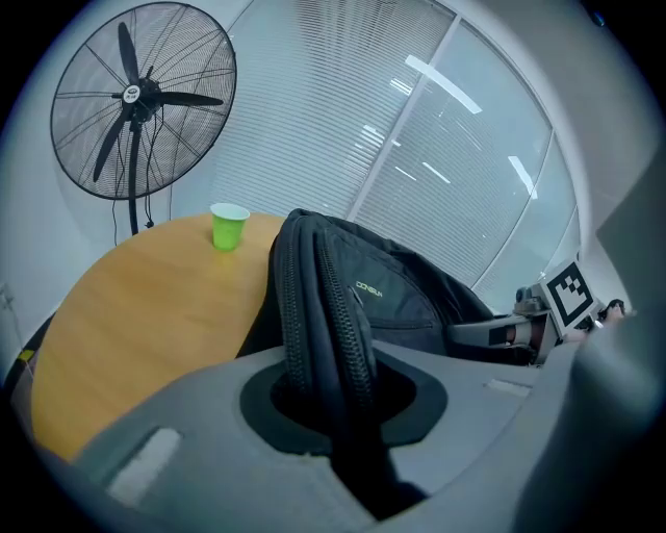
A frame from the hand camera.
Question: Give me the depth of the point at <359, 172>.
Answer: 65.5cm

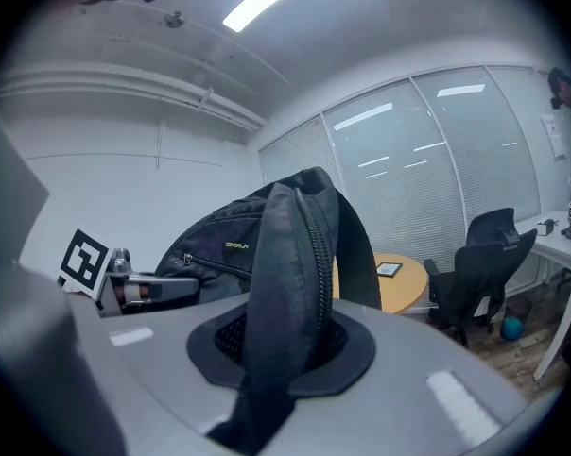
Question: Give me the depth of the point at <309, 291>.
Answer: 7.6cm

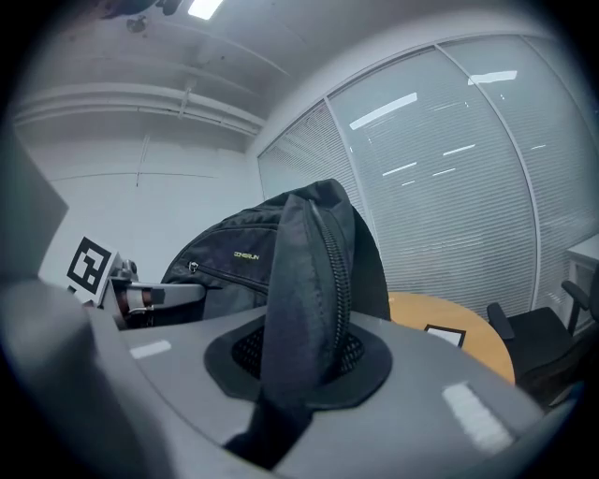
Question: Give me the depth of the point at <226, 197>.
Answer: 147.3cm

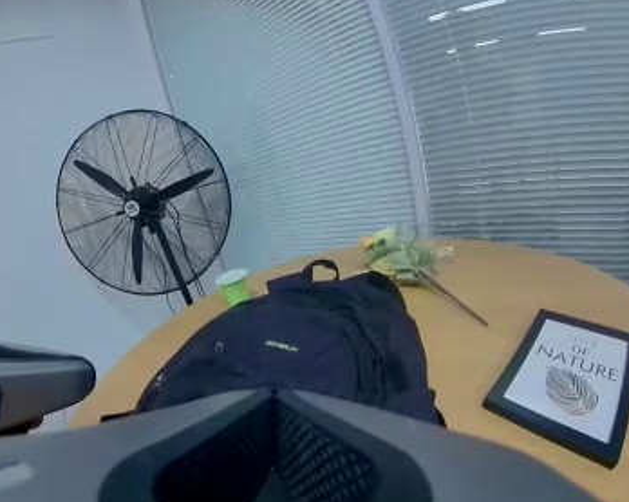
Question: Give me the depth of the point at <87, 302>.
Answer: 105.6cm

